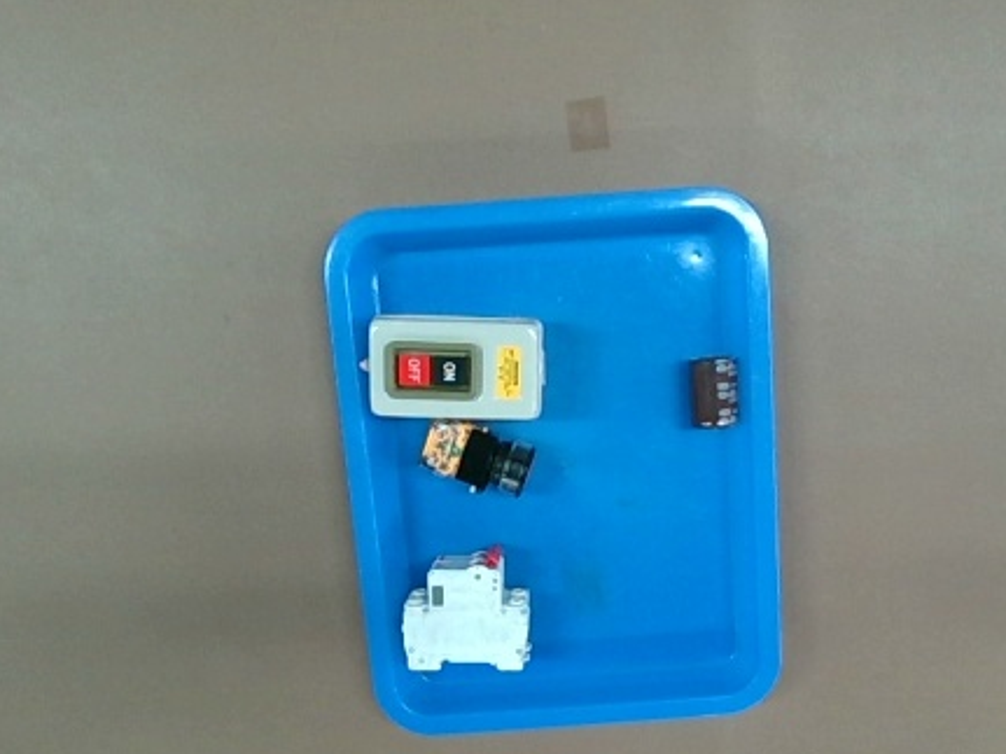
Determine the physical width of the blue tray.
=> 26.4 cm
